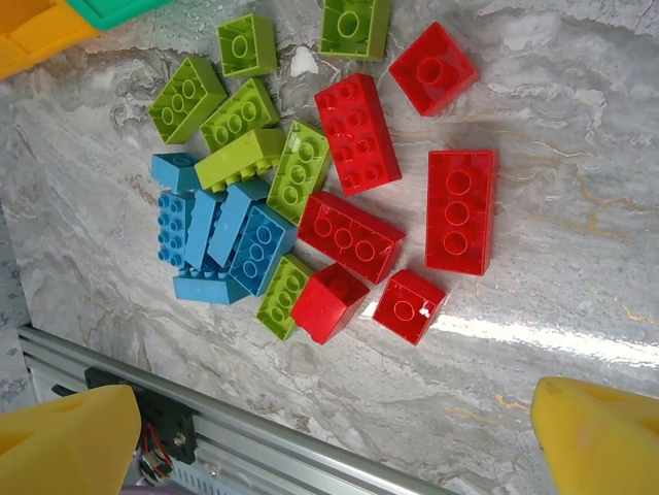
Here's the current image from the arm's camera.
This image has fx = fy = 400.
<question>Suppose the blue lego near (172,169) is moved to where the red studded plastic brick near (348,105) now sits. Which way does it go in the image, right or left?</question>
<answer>right</answer>
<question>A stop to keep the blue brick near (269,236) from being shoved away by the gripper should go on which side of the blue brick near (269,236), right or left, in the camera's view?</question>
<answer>left</answer>
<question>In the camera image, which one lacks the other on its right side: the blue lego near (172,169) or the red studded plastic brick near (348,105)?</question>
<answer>the red studded plastic brick</answer>
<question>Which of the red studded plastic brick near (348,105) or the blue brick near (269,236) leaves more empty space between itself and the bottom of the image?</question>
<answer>the red studded plastic brick</answer>
